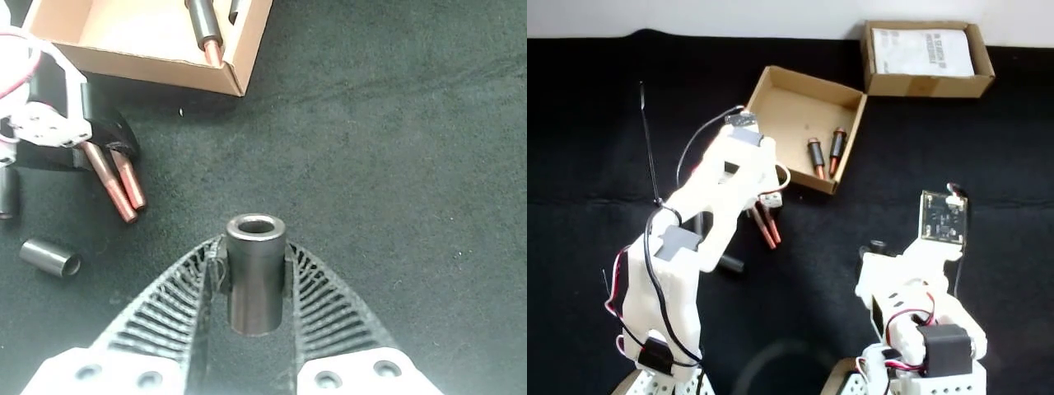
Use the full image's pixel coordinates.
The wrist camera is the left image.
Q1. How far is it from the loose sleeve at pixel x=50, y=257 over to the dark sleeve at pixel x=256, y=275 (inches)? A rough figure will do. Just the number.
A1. 7

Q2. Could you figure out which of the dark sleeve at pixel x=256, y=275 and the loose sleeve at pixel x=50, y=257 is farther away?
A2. loose sleeve

